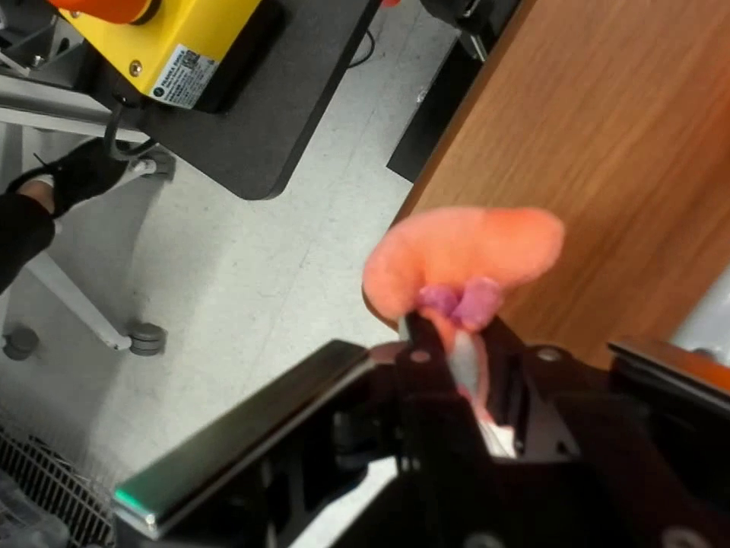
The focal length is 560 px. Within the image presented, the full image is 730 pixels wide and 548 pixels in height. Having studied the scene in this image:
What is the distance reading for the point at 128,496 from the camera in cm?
8.5

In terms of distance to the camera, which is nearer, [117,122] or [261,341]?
[117,122]

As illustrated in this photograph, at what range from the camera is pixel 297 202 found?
104.6 centimetres

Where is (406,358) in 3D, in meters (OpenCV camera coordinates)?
(0.010, 0.019, 0.129)

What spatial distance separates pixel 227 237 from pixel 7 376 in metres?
0.73

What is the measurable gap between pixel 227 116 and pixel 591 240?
0.21 meters

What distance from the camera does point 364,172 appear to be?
3.265 ft

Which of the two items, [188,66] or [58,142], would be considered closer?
[188,66]

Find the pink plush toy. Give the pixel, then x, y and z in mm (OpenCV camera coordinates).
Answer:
[467,243], at (31, -9, 168)

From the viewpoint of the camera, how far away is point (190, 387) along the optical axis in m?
1.20

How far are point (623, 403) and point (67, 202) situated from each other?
3.311ft

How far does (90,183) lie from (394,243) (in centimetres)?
93.2

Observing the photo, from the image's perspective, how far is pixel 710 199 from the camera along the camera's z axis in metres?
0.21

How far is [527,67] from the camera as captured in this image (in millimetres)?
228

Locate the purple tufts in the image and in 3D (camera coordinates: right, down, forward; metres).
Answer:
(477,304), at (0.032, 0.008, 0.157)

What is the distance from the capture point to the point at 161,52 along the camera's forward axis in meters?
0.26

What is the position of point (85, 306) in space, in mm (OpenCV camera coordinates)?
(-578, 67, 1143)

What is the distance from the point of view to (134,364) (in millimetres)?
1233

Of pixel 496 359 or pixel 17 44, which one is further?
pixel 17 44
